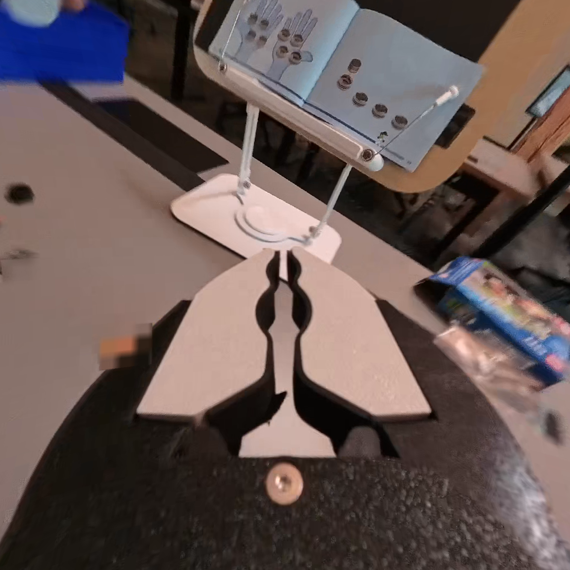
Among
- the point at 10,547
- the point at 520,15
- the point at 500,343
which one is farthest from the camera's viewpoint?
the point at 500,343

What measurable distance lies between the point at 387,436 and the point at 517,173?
189.2 cm

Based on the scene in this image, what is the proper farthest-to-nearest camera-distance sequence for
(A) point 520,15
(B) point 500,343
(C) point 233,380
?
(B) point 500,343
(A) point 520,15
(C) point 233,380

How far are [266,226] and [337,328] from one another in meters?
0.360

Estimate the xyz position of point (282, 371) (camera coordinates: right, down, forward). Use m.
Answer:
(-0.003, 0.084, 0.303)

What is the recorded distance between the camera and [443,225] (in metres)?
2.426

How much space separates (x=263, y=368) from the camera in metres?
0.074

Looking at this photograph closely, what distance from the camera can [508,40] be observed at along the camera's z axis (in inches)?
9.87

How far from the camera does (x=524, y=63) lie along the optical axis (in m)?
0.251

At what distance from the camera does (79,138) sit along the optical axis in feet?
1.441

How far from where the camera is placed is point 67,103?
19.39 inches

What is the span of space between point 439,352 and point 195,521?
0.064 meters

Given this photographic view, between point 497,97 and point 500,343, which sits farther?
point 500,343

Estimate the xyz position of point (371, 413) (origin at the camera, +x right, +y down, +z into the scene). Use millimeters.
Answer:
(18, 27, 65)

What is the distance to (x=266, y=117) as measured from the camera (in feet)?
7.706

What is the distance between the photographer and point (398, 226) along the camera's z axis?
2.139m

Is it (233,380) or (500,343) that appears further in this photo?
(500,343)

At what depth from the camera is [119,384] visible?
0.071 metres

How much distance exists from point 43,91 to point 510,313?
0.806 m

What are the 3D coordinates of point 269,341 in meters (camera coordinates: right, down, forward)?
(-0.004, 0.015, 0.082)

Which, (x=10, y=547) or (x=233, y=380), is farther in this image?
(x=233, y=380)

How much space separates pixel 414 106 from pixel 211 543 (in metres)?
0.341

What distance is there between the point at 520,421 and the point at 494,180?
49.58 inches
